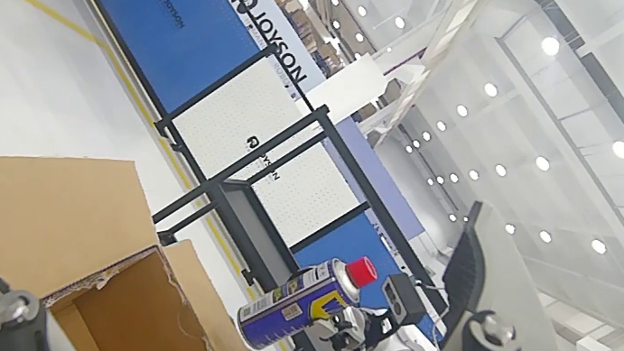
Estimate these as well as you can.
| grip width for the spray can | 61 mm. |
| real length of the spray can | 197 mm. |
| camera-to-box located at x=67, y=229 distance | 396 mm. |
